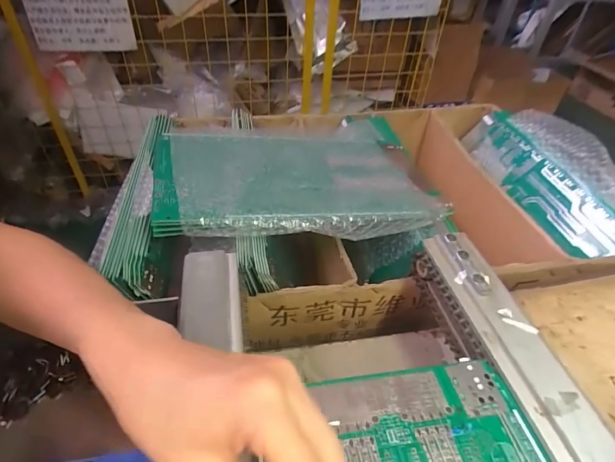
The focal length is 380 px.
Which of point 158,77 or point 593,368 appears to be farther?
point 158,77

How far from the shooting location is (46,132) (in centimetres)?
137.0

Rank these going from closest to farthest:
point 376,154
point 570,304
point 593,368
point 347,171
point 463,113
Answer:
point 593,368, point 570,304, point 347,171, point 376,154, point 463,113

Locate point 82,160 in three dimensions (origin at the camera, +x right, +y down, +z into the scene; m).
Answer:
(-0.893, -0.279, 1.452)

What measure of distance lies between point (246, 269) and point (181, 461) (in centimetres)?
24.7

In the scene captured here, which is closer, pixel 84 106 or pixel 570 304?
pixel 570 304

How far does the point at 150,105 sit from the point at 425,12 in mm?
958

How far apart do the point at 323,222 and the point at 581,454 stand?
27.3 cm

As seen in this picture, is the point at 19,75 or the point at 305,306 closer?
the point at 305,306

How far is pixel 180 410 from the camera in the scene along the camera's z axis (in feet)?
0.514

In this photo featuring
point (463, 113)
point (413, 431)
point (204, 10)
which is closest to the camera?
point (413, 431)

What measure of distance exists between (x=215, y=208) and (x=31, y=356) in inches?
8.24

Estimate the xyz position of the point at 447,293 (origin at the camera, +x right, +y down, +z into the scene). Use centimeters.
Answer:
(12.7, 5.7, 35.2)

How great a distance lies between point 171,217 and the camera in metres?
0.380

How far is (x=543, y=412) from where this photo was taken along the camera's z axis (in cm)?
26.7

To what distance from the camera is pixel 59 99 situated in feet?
4.349

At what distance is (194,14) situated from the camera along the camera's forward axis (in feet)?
4.083

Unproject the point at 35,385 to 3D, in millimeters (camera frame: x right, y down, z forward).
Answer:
(-231, 131, 309)

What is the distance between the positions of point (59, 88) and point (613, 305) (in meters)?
1.604

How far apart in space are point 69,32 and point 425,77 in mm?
1205

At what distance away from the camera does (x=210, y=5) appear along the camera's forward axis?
1199mm

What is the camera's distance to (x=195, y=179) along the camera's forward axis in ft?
1.435

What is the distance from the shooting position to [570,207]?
0.548 metres
